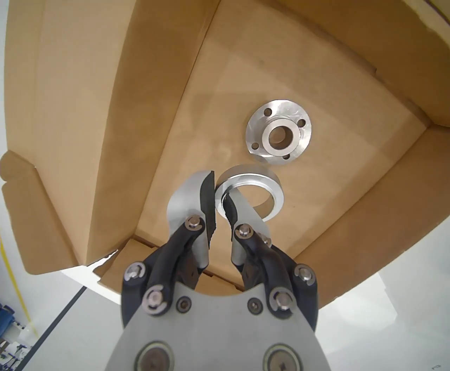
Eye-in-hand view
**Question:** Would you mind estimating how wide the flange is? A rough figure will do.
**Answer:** 55 millimetres

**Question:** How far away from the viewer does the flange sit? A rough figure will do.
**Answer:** 147 millimetres

